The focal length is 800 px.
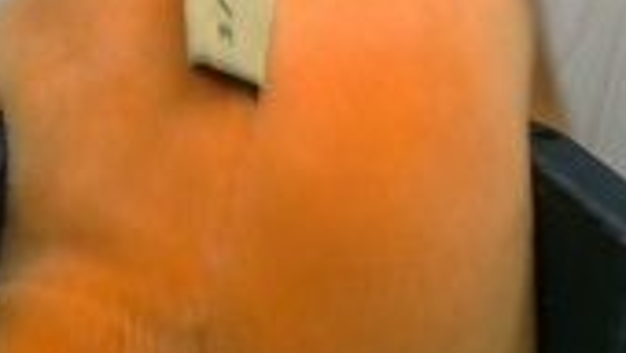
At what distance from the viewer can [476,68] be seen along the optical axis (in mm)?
79

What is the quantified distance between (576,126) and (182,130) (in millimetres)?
211

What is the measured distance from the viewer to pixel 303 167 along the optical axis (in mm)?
73

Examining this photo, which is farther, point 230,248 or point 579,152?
point 579,152

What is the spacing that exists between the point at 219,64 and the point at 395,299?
0.092 feet

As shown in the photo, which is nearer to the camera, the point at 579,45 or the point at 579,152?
the point at 579,152

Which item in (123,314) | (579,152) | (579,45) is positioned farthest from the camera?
(579,45)

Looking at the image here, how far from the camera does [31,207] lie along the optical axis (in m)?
0.08

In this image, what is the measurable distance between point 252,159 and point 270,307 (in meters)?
0.01

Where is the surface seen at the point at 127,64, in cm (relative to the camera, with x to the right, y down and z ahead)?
(-1.9, -1.1, 7.9)

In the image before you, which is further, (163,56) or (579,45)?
(579,45)

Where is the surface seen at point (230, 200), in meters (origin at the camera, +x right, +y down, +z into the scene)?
(-0.008, 0.002, 0.073)

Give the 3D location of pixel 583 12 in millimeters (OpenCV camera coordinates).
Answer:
(96, -60, 307)

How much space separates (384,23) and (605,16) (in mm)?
246

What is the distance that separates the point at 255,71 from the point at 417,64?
15 mm

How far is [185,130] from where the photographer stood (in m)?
0.07

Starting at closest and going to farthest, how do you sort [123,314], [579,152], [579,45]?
[123,314] < [579,152] < [579,45]

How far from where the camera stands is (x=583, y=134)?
0.26 meters

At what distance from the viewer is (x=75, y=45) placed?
0.260 ft

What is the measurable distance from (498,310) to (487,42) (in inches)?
1.01

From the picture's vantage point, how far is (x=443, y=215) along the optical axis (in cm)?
7.6

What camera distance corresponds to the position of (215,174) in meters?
0.07

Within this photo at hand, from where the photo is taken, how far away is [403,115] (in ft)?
0.25
